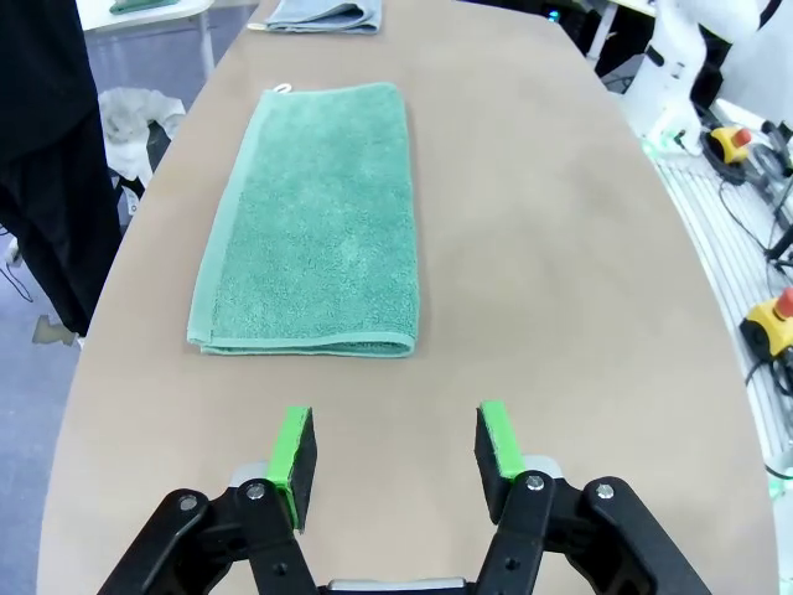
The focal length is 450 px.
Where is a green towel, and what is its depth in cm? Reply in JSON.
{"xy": [310, 267], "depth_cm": 36.2}
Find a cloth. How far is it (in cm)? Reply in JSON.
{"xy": [335, 21], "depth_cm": 61.1}
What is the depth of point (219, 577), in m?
0.097
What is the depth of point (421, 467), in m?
0.285
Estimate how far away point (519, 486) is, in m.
0.100
